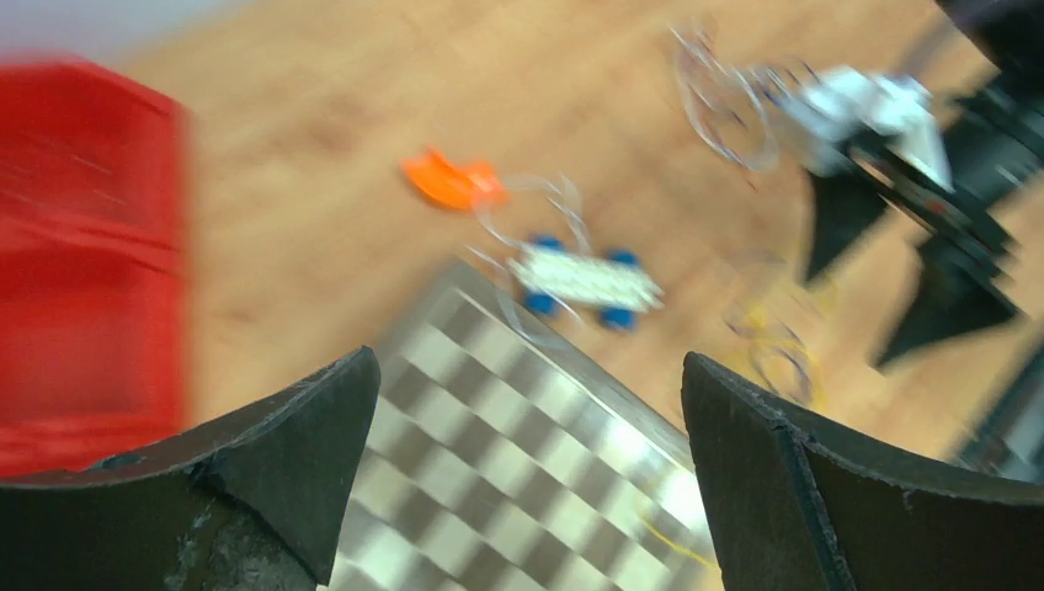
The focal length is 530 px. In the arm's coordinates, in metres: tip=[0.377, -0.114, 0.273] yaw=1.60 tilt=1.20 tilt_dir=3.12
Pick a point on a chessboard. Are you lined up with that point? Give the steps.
Chessboard: at (517, 432)
Going straight down, the gripper lands at: (482, 427)
Error right in the picture: about 0.024 m
Error up in the picture: about -0.004 m
Picture right, in the arm's axes = (cos(yaw), sin(yaw)) = (cos(1.60), sin(1.60)) = (-0.029, 1.000)
Picture up, in the arm's axes = (-sin(yaw), cos(yaw)) = (-1.000, -0.029)
Move = error right * picture right + error up * picture up = 0.024 * (-0.029, 1.000) + (-0.004) * (-1.000, -0.029) = (0.003, 0.024) m
New position = tip + move = (0.377, -0.114) + (0.003, 0.024) = (0.380, -0.090) m
Distance to move = sqrt(0.003^2 + 0.024^2) = 0.024 m
Lined up (within 0.02 m)? 0.024 >= 0.02, so no
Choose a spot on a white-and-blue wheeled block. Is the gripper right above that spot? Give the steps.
White-and-blue wheeled block: at (585, 278)
Going straight down, the gripper lands at: (482, 427)
Error right in the picture: about 0.074 m
Error up in the picture: about 0.114 m
Picture right, in the arm's axes = (cos(yaw), sin(yaw)) = (cos(1.60), sin(1.60)) = (-0.029, 1.000)
Picture up, in the arm's axes = (-sin(yaw), cos(yaw)) = (-1.000, -0.029)
Move = error right * picture right + error up * picture up = 0.074 * (-0.029, 1.000) + 0.114 * (-1.000, -0.029) = (-0.116, 0.071) m
New position = tip + move = (0.377, -0.114) + (-0.116, 0.071) = (0.261, -0.043) m
Distance to move = sqrt((-0.116)^2 + 0.071^2) = 0.136 m
Lined up (within 0.02 m)? 0.136 >= 0.02, so no
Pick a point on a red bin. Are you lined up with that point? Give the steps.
Red bin: at (86, 260)
Going straight down, the gripper lands at: (482, 427)
Error right in the picture: about -0.260 m
Error up in the picture: about 0.097 m
Picture right, in the arm's axes = (cos(yaw), sin(yaw)) = (cos(1.60), sin(1.60)) = (-0.029, 1.000)
Picture up, in the arm's axes = (-sin(yaw), cos(yaw)) = (-1.000, -0.029)
Move = error right * picture right + error up * picture up = -0.260 * (-0.029, 1.000) + 0.097 * (-1.000, -0.029) = (-0.089, -0.263) m
New position = tip + move = (0.377, -0.114) + (-0.089, -0.263) = (0.288, -0.377) m
Distance to move = sqrt((-0.089)^2 + (-0.263)^2) = 0.278 m
Lined up (within 0.02 m)? 0.278 >= 0.02, so no
